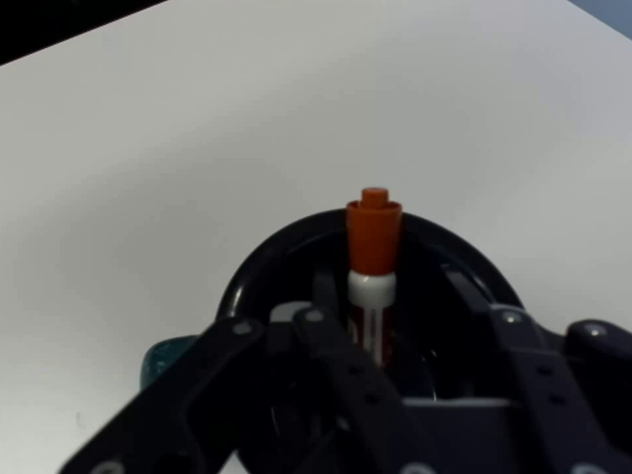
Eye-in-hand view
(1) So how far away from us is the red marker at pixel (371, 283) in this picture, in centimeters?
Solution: 15.9
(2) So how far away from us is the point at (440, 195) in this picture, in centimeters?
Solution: 29.5
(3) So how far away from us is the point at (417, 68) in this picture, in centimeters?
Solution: 35.0
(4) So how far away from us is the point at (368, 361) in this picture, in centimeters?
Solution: 10.0
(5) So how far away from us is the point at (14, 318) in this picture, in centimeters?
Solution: 24.6
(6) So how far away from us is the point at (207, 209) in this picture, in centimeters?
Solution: 28.4
